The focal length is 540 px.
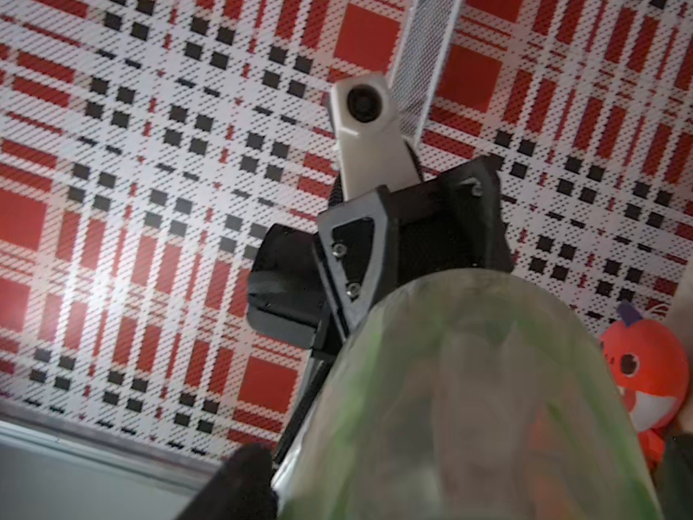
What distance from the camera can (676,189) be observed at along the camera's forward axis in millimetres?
661

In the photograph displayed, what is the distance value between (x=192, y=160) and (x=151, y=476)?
43.9 cm

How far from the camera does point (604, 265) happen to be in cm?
71.1

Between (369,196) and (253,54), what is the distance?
1.720 feet

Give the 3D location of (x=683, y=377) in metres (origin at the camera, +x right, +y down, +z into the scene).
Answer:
(0.362, 0.120, 0.542)

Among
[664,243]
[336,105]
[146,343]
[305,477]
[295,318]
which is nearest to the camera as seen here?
[305,477]

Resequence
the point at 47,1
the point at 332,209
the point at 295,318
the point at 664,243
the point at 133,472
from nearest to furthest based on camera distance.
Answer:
the point at 332,209 < the point at 295,318 < the point at 664,243 < the point at 47,1 < the point at 133,472

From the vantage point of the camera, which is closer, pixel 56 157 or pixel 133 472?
pixel 56 157

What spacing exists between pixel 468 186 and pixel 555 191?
1.559 feet

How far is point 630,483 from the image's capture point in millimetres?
79

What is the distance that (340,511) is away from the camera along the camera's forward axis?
82 millimetres

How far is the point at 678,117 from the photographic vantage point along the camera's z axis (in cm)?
63.3

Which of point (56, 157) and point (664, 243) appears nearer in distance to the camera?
point (664, 243)

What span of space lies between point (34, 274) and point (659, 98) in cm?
87.5

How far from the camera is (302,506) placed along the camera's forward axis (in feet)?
0.292

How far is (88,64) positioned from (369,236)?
62.1cm

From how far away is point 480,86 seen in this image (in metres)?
0.671

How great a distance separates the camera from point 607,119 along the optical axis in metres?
0.652

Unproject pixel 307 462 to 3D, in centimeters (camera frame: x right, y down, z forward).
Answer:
(-0.5, 3.1, 9.9)

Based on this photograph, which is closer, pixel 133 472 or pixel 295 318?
pixel 295 318

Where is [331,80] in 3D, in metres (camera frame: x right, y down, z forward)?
(-0.017, -0.221, 0.702)

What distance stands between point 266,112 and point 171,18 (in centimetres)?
15.9

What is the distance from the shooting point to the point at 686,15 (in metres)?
0.593
